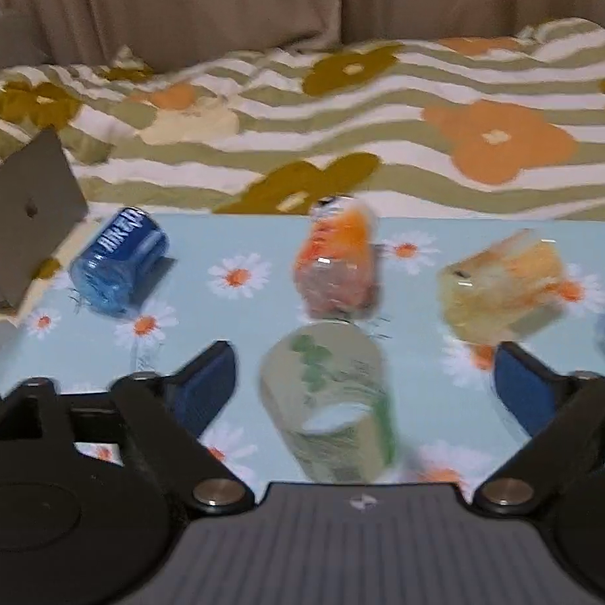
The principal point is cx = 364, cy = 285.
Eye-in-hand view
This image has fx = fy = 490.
**Question:** Along the camera axes (x right, y forward, z up), how far is the laptop from the camera in each direction? Give signed values in m.
**Answer:** -0.592, 0.712, 0.032

